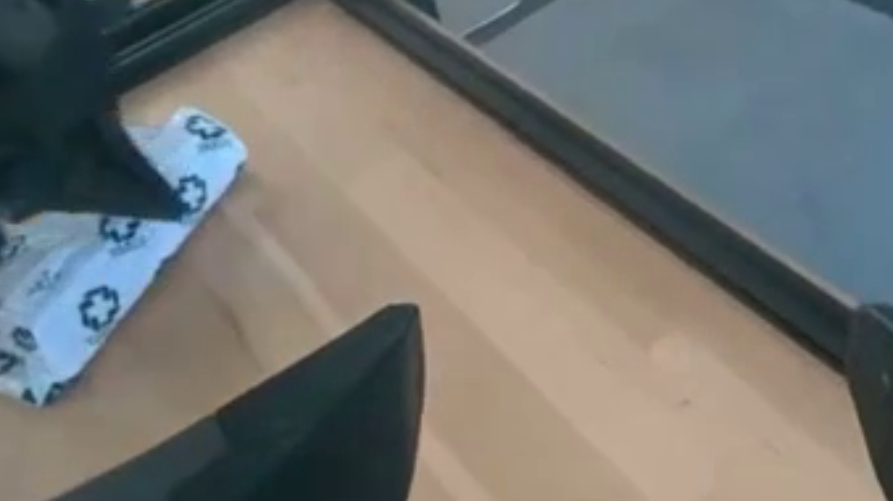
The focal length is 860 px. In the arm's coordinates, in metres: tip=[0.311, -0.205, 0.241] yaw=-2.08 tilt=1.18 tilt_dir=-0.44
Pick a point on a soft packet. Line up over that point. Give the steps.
Soft packet: at (69, 257)
Spot straight below the gripper: below the picture
Gap right in the picture ≈ -0.301 m
Gap up in the picture ≈ 0.235 m
Picture right, in the arm's axes = (cos(yaw), sin(yaw)) = (cos(-2.08), sin(-2.08)) = (-0.487, -0.873)
Picture up, in the arm's axes = (-sin(yaw), cos(yaw)) = (0.873, -0.487)
Move = gap right · picture right + gap up · picture up = -0.301 · (-0.487, -0.873) + 0.235 · (0.873, -0.487) = (0.352, 0.148) m
Goal = tip + move = (0.311, -0.205) + (0.352, 0.148) = (0.663, -0.057) m
Distance to move = √(0.352² + 0.148²) = 0.382 m
Lined up before moving (within 0.02 m)? 0.382 ≥ 0.02, so no
